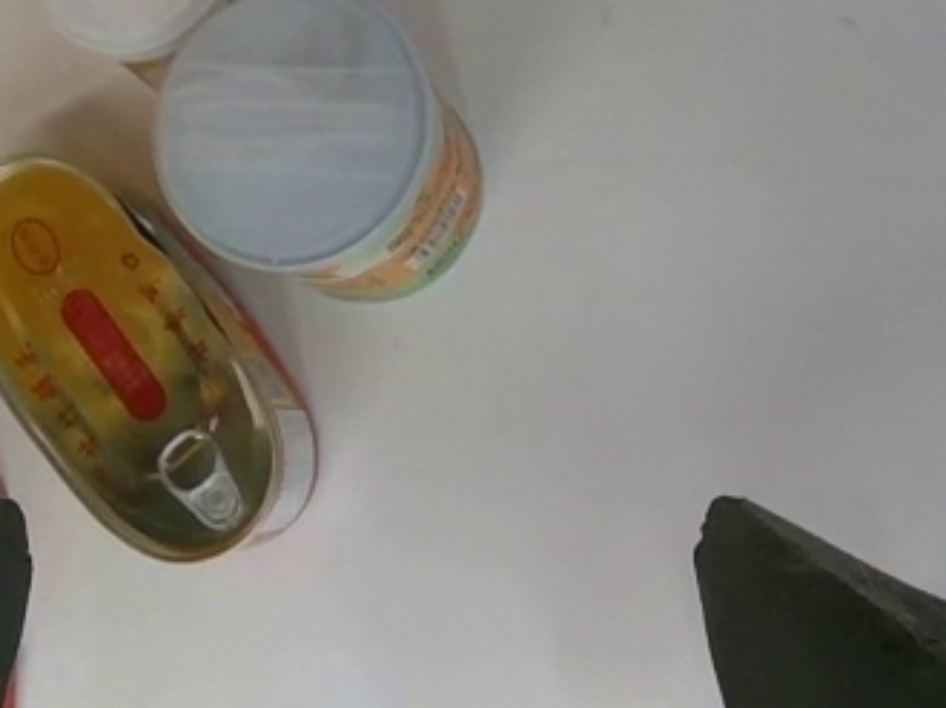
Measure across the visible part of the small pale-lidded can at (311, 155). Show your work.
Actual span ~ 7.2 cm
Opposite edges: (191, 233), (429, 79)
Span in pixels = sqrt((429 - 191)**2 + (233 - 79)**2) = 283 px
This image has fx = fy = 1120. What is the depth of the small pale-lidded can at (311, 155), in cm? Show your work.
Distance from the camera = focal length * actual span / span in pixels = 1120 * 7.2 / 283 = 28.5 cm
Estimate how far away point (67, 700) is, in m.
0.390
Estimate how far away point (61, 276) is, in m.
0.353
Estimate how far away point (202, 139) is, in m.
0.288
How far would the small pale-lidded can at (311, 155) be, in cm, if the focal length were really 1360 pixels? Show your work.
Distance from the camera = focal length * actual span / span in pixels = 1360 * 7.2 / 283 = 34.6 cm
